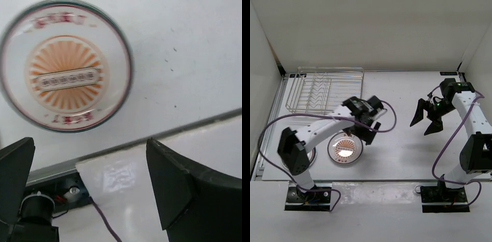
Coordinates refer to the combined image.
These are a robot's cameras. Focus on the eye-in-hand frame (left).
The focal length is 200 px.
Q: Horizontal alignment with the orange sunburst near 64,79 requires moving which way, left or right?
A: Left
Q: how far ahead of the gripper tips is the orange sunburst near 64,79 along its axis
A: 14.9 centimetres
